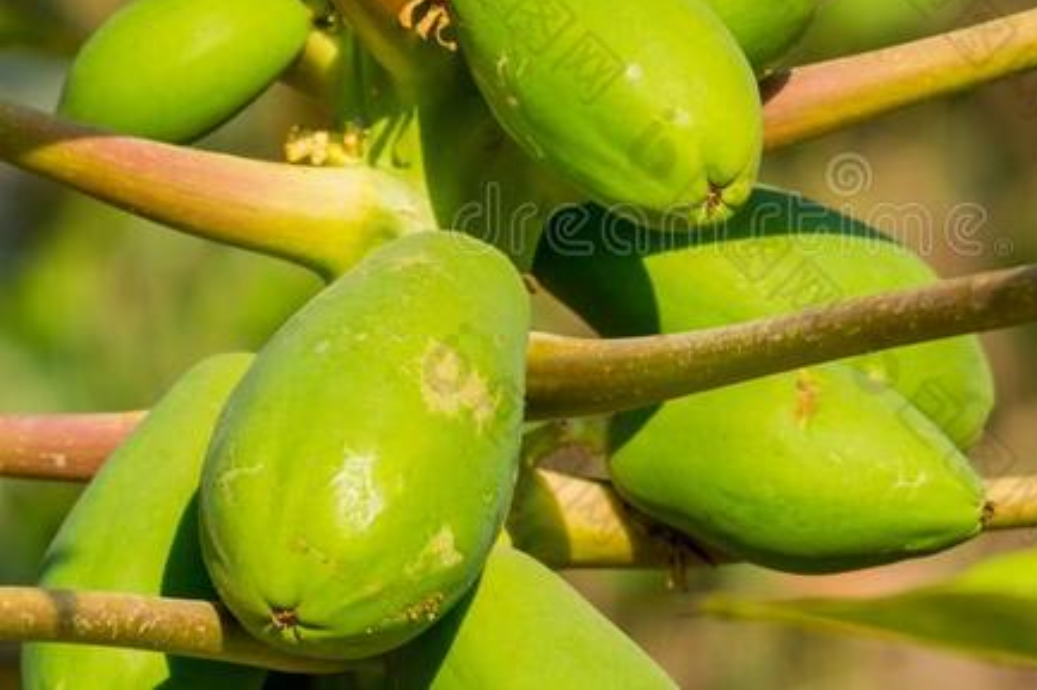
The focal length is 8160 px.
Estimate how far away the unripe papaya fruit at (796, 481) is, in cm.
245.7
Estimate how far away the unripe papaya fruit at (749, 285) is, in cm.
252.2
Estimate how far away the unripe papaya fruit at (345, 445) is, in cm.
233.5
